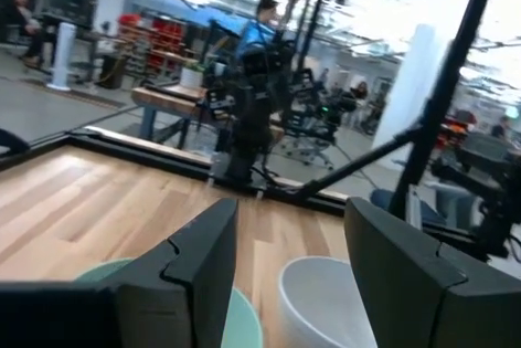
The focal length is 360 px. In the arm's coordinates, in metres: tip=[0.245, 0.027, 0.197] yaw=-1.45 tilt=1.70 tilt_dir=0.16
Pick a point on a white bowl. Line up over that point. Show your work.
White bowl: pixel (323, 295)
Where the gripper would land: below the image
Offset right in the image ~ 0.107 m
Offset up in the image ~ 0.256 m
Image right, in the arm's axes = (cos(yaw), sin(yaw)) = (cos(-1.45), sin(-1.45)) = (0.121, -0.993)
Image up, in the arm's axes = (-sin(yaw), cos(yaw)) = (0.993, 0.121)
Move = offset right * image right + offset up * image up = 0.107 * (0.121, -0.993) + 0.256 * (0.993, 0.121) = (0.267, -0.075) m
Goal = tip + move = (0.245, 0.027) + (0.267, -0.075) = (0.512, -0.048) m
Length of the move = sqrt(0.267**2 + (-0.075)**2) = 0.277 m
Lined up to begin with (within 0.02 m)? 0.277 >= 0.02, so no
